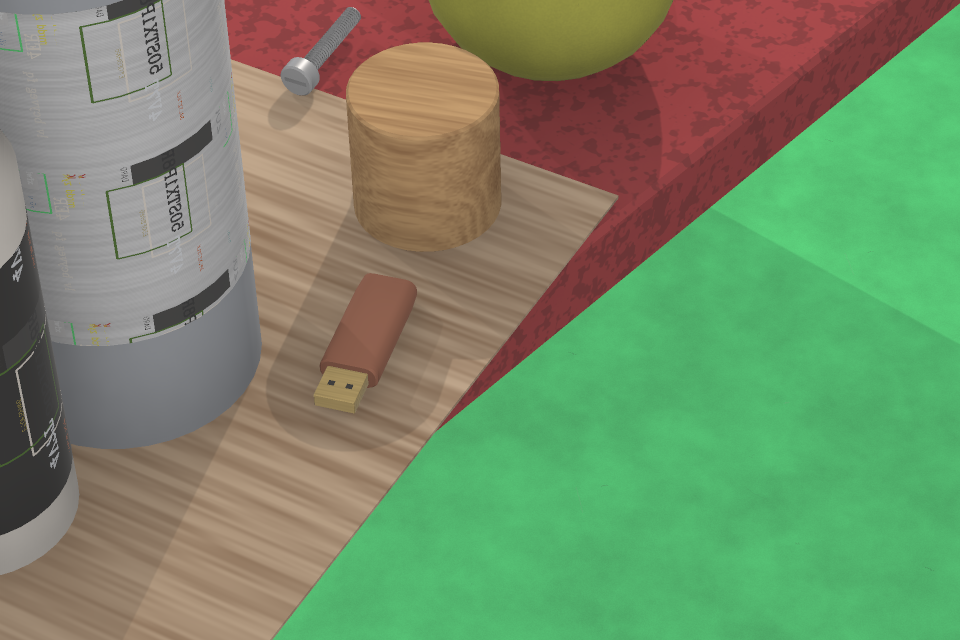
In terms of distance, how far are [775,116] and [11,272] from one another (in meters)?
0.295

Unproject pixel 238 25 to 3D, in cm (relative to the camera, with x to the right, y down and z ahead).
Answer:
(-7.9, -9.7, 85.7)

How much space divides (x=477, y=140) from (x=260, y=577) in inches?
5.82

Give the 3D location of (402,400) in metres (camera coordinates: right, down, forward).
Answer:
(-0.022, 0.023, 0.732)

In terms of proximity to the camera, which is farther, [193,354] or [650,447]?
[650,447]

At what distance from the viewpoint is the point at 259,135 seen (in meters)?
0.815

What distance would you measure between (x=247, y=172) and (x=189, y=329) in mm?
114

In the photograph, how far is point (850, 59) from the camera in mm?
857

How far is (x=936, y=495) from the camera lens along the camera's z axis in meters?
1.750

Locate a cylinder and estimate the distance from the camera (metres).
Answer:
(424, 146), 0.746 metres

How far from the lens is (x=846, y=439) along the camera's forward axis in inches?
70.40

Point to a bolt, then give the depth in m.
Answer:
[307, 67], 0.822 m

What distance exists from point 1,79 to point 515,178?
8.23 inches

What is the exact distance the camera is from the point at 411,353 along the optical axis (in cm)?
74.5

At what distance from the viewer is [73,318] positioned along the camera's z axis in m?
0.686

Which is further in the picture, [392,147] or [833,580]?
[833,580]

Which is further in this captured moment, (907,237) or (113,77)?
(907,237)

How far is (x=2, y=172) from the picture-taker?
0.619 metres

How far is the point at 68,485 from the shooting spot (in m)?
0.694
